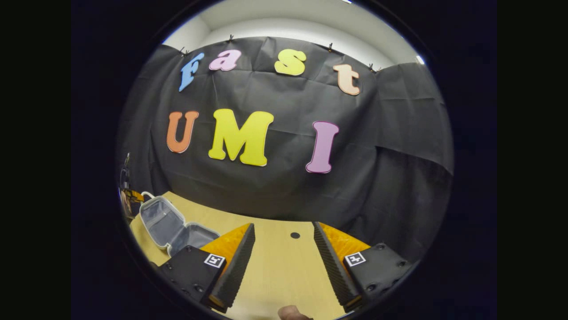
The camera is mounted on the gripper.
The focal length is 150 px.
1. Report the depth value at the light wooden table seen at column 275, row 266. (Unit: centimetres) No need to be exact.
Estimated at 42 centimetres.
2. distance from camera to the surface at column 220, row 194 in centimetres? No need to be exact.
The surface at column 220, row 194 sits about 76 centimetres away.
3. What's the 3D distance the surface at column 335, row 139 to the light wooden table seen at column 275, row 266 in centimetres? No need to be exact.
That's roughly 79 centimetres.
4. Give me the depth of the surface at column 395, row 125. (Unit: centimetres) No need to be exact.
I'd say 71 centimetres.
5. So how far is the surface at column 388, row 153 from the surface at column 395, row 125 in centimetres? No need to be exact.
It comes to 23 centimetres.
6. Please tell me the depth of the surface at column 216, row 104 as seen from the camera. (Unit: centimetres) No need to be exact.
69 centimetres from the camera.
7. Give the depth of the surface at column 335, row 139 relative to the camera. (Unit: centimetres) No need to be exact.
Somewhere near 76 centimetres.
